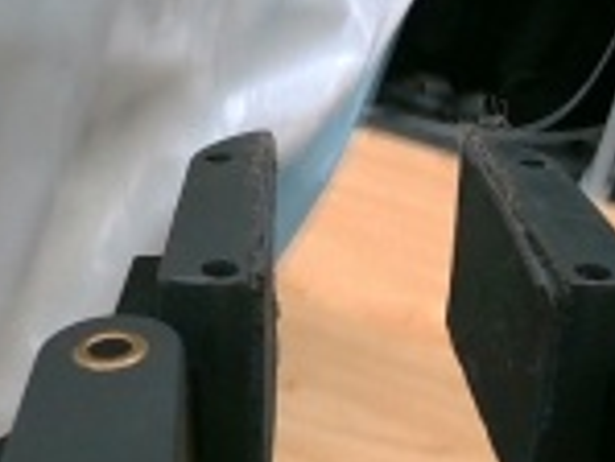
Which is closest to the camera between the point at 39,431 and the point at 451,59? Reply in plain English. The point at 39,431 is nearer.
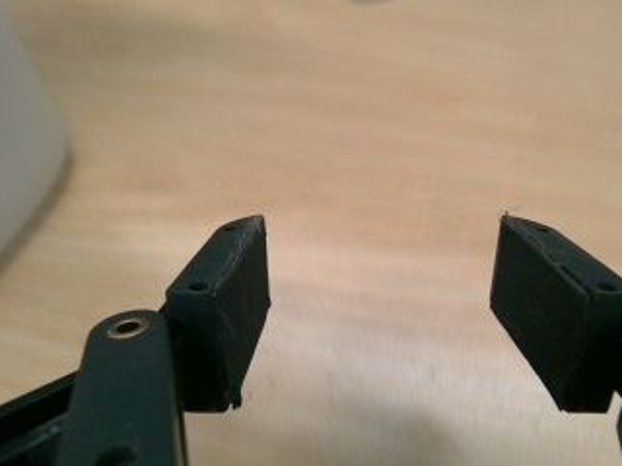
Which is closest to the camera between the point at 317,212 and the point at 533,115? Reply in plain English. The point at 317,212 is nearer.
